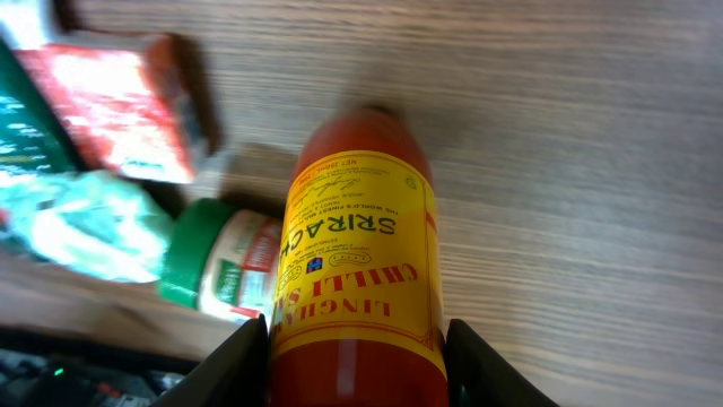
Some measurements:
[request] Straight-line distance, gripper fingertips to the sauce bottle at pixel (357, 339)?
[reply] 1.9 centimetres
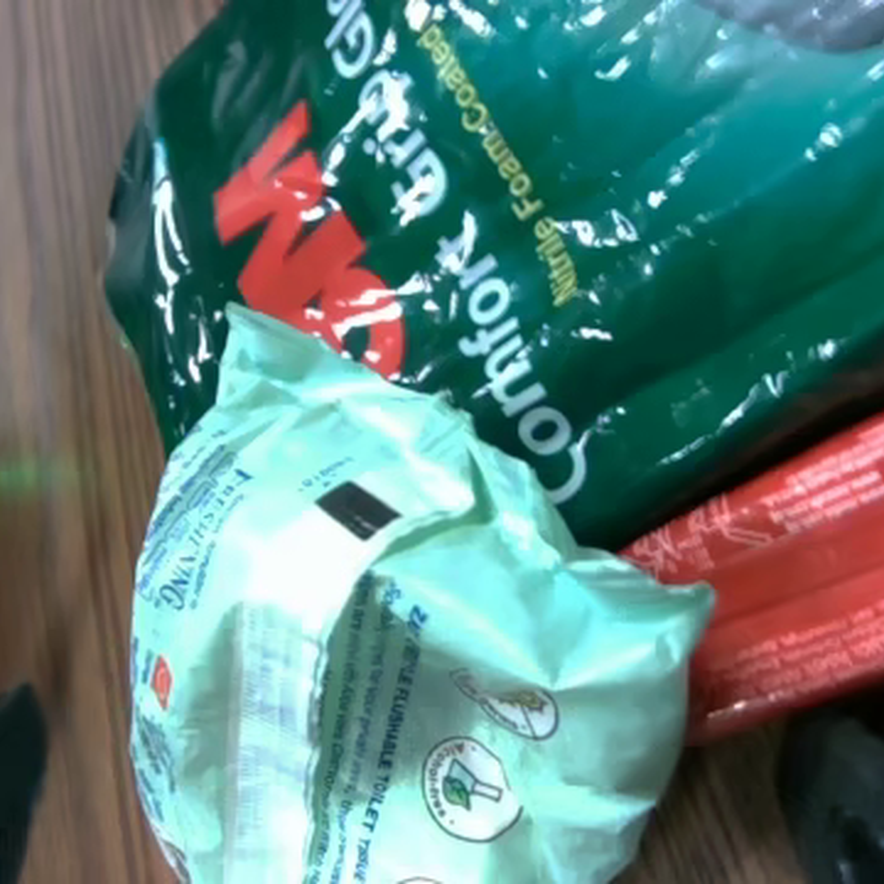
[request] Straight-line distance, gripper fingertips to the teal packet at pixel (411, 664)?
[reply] 2.0 centimetres
